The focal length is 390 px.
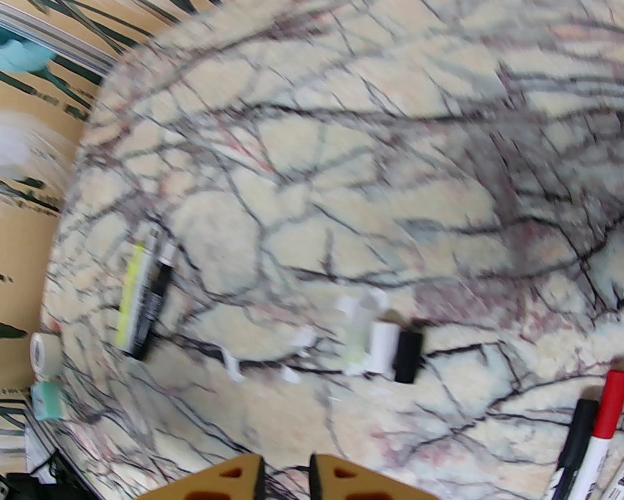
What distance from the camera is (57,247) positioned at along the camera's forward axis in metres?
0.556

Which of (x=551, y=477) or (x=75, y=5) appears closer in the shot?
(x=551, y=477)

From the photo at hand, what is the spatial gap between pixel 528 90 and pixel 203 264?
30.7cm

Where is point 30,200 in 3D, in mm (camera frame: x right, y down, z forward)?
(-538, -96, 588)

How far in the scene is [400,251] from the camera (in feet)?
0.816

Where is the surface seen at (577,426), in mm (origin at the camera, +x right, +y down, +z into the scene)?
(150, 97, 155)

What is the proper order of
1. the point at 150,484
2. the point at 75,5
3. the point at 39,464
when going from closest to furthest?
the point at 150,484 < the point at 75,5 < the point at 39,464

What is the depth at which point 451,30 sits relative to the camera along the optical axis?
0.841 ft

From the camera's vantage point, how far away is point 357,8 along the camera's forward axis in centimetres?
31.2

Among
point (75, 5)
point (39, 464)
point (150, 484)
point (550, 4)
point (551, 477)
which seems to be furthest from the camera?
point (39, 464)

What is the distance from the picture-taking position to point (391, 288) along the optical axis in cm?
24.6

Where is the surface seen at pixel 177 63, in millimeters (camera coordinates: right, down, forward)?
(-182, -257, 462)

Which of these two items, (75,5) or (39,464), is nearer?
(75,5)

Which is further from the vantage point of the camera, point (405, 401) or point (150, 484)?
point (150, 484)

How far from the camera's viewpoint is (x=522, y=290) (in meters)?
0.201

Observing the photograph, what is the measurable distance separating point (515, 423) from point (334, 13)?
1.227 ft

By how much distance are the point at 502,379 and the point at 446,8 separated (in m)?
0.286

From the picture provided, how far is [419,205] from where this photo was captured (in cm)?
24.8

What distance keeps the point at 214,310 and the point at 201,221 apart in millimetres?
87

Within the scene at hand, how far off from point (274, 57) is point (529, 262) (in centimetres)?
30.4

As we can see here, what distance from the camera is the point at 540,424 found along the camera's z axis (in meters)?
0.175

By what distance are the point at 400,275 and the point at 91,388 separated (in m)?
0.418

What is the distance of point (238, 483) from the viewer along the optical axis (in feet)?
0.229
